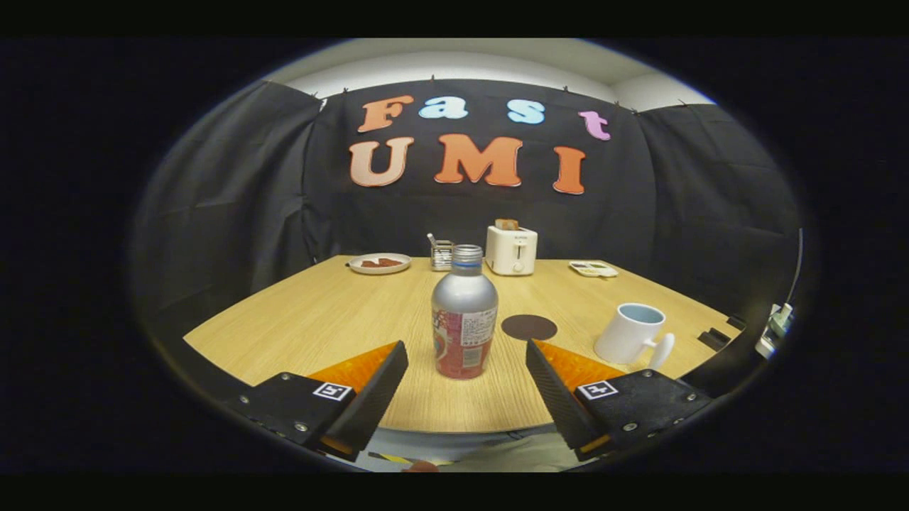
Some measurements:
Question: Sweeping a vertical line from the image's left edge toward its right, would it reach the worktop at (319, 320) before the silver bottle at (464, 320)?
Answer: Yes.

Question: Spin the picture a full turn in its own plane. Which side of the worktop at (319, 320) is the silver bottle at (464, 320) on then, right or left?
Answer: Right.

